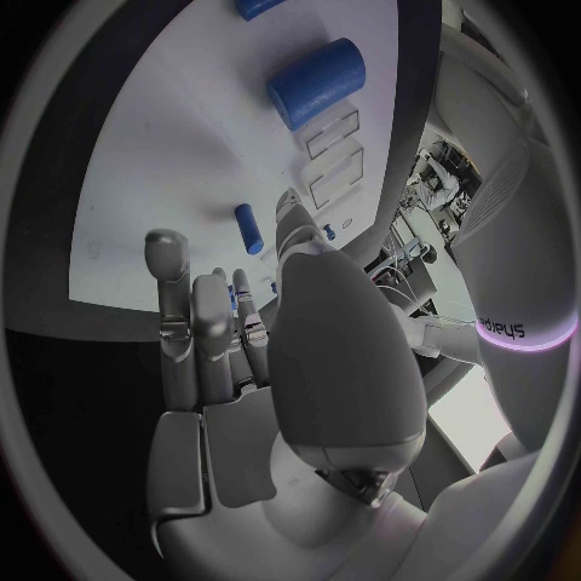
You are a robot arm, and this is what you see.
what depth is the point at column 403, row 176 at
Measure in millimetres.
241 millimetres
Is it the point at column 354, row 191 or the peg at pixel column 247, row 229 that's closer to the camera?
the peg at pixel column 247, row 229
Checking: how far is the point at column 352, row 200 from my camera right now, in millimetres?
218 millimetres
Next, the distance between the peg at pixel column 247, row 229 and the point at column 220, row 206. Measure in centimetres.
2.9 centimetres
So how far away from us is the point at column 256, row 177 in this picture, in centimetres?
12.5 centimetres
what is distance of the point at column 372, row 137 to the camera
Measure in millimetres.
142 millimetres
